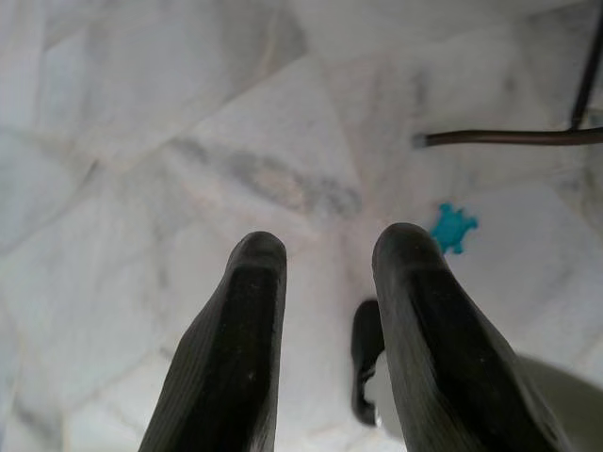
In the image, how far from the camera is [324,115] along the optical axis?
0.700 metres

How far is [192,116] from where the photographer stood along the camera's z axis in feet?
2.373

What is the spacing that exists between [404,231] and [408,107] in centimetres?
66.6

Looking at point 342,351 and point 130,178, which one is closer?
point 342,351

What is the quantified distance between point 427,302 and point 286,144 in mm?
647

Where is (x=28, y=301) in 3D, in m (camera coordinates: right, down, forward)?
(-0.485, 0.133, 0.668)

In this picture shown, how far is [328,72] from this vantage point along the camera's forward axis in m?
0.724

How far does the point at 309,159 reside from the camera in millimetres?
683

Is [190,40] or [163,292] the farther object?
[190,40]

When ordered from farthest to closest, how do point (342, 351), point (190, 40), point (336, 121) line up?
point (190, 40) > point (336, 121) > point (342, 351)

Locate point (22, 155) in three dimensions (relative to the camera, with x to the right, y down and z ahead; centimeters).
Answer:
(-55.6, -13.8, 74.8)

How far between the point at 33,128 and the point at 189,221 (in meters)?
0.404

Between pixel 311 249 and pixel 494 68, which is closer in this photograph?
pixel 311 249

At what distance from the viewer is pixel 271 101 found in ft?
2.345

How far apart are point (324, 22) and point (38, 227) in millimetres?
673

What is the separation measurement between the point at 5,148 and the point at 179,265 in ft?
1.478

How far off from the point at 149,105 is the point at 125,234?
257 mm

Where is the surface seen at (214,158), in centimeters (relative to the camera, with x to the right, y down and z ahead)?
(-16.5, -12.2, 69.6)

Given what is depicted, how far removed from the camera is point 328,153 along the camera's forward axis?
0.683 m

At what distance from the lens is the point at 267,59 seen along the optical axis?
74.4 centimetres

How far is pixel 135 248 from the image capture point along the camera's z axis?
673 mm

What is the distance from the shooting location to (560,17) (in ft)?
2.730

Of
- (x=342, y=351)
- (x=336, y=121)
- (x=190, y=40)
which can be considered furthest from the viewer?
(x=190, y=40)
